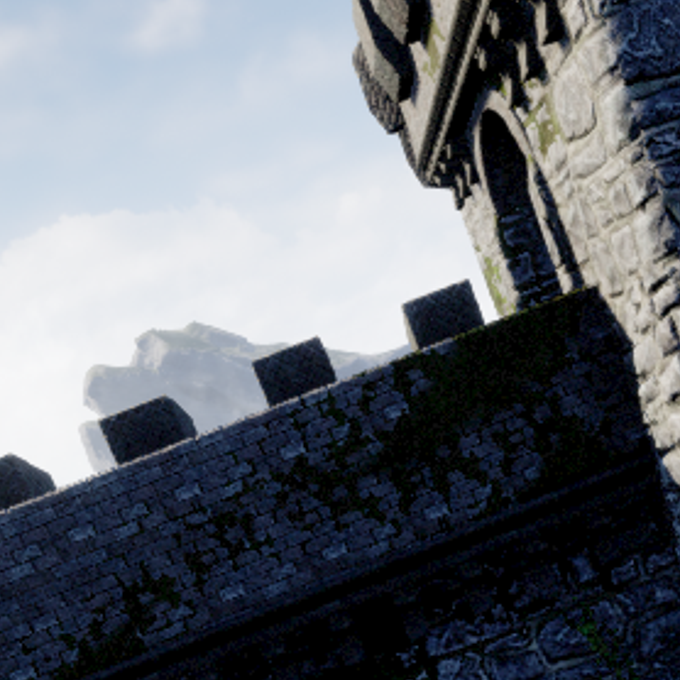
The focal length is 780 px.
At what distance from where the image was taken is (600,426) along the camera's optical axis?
34.5 feet

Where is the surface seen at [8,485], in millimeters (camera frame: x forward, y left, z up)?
(14937, 6015, -2799)

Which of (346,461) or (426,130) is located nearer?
(346,461)

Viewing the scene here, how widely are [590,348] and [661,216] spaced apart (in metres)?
2.72

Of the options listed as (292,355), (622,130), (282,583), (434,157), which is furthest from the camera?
(434,157)

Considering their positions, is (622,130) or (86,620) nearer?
(622,130)

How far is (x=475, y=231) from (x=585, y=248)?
6.47 metres

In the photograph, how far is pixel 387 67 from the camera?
51.0 ft

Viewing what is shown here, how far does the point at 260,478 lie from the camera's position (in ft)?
34.7

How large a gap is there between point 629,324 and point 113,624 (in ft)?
26.0

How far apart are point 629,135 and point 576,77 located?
46.3 inches

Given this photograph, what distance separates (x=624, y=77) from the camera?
8322mm

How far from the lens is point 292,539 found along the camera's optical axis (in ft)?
34.5

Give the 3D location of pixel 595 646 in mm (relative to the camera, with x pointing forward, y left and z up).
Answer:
(10681, -3803, -4558)

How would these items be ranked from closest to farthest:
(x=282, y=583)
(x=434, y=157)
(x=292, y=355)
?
(x=282, y=583)
(x=292, y=355)
(x=434, y=157)

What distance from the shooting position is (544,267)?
1449 centimetres

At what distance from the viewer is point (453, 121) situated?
14.2 m

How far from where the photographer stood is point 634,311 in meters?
9.55

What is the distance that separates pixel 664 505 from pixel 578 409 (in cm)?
196

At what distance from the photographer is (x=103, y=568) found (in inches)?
416

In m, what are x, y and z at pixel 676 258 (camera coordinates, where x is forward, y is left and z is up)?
(8.22, -3.56, 0.83)

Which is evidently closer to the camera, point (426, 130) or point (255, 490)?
point (255, 490)

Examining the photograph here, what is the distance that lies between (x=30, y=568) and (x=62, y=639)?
41.2 inches
